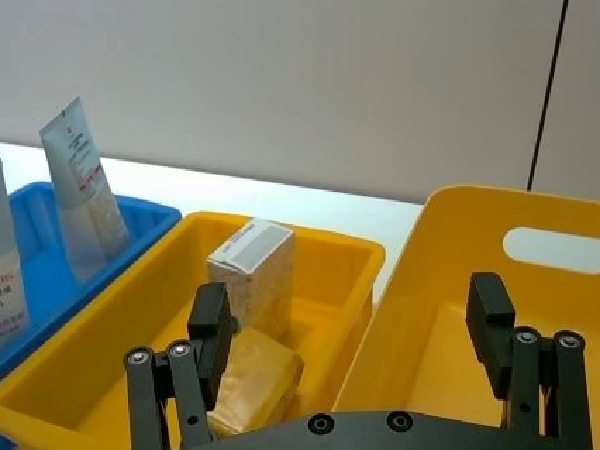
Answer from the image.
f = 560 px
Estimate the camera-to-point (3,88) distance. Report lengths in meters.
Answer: ~0.783 m
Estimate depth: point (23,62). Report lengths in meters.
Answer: ~0.746 m
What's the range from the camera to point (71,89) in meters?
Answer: ~0.744 m
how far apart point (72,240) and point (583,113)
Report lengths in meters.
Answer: ~0.460 m
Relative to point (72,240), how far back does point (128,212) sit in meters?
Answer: ~0.081 m
